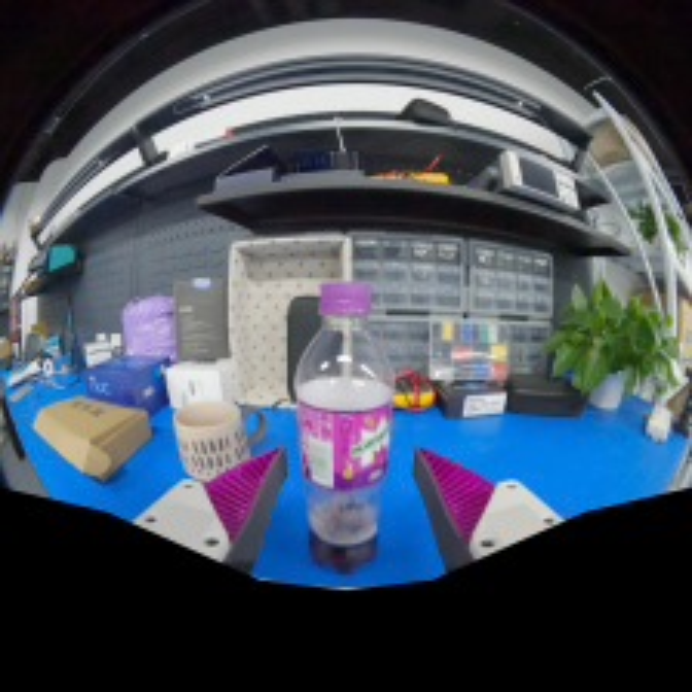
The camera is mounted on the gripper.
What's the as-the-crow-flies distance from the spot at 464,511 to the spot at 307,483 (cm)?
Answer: Best guess: 10.6 centimetres.
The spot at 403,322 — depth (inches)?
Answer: It's about 23.5 inches away.
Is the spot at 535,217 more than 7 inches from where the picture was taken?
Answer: Yes.
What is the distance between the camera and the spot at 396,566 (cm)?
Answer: 17.6 centimetres from the camera.
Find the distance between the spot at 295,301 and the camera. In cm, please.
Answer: It's about 50.6 centimetres away.
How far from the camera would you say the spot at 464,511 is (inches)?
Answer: It's 3.4 inches away.
